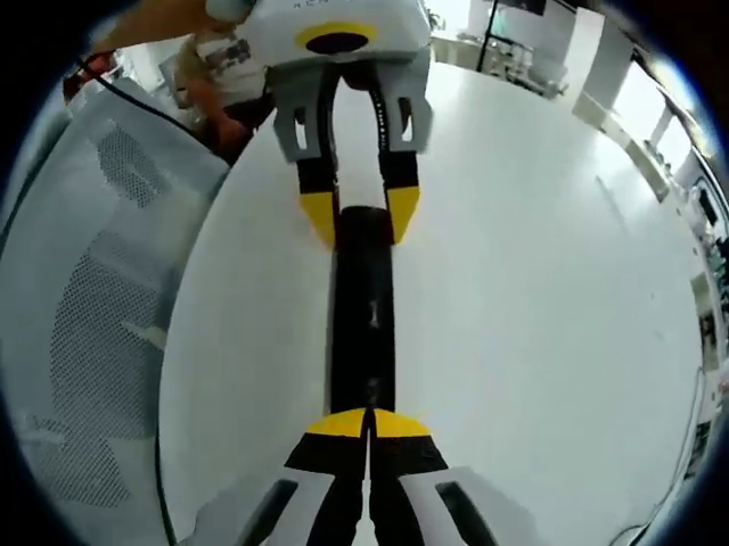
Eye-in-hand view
Quick sanity check: the point at (227, 234) more than 0.09 m out from the camera? Answer in JSON. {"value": true}
nearer the camera? the point at (539, 433) or the point at (204, 151)
Answer in JSON. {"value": "point at (539, 433)"}
Please tell me whether the point at (383, 110) or the point at (212, 191) is farther from the camera. Answer in JSON. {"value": "point at (212, 191)"}
In this picture, how far from the camera is the remote at (365, 302) in metres? Answer in JSON. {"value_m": 0.160}
How far away does the point at (435, 407) sit from the point where this was shot in metres? Answer in JSON. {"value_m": 0.142}
What's the depth to the point at (461, 415) in metres? Answer in JSON. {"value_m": 0.139}
